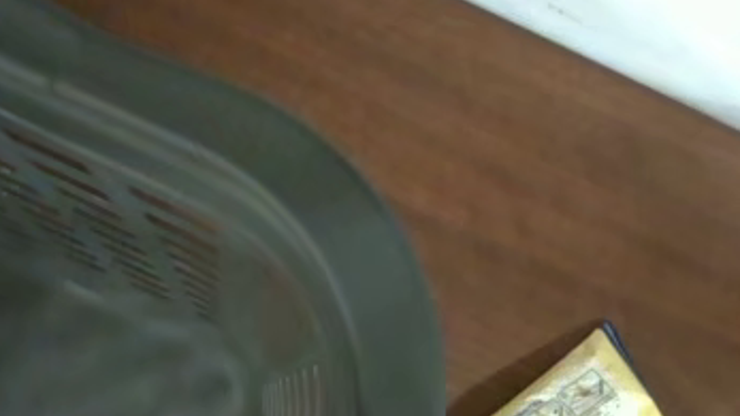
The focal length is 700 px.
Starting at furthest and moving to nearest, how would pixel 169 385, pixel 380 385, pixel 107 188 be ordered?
pixel 169 385 > pixel 107 188 > pixel 380 385

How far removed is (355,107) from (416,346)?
0.332 meters

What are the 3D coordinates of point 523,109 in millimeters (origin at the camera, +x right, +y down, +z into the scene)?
(106, -67, 473)

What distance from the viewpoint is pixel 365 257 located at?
14.7 centimetres

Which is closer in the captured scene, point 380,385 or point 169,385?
point 380,385

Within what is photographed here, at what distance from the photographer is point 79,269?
1.253 feet

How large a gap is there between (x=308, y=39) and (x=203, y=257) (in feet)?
0.904

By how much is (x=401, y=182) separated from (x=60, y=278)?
20.1 cm

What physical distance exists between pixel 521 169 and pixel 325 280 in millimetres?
336

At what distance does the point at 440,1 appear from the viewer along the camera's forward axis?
486 millimetres

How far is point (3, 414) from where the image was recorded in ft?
1.217

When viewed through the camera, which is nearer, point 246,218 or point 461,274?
point 246,218

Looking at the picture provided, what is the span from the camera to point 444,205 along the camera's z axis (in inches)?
17.70

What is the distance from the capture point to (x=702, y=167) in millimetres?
477

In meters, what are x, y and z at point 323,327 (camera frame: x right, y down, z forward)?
(-0.010, 0.025, 0.148)

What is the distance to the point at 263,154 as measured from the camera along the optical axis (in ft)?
0.506

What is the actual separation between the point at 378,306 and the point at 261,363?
0.779 feet

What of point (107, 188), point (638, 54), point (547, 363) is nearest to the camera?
point (107, 188)

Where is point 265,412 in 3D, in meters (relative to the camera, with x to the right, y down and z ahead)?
(-0.054, 0.107, 0.364)

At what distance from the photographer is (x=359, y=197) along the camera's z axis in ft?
0.495

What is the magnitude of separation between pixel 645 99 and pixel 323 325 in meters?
0.409

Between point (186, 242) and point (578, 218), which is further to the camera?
point (578, 218)

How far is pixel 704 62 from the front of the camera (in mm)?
446
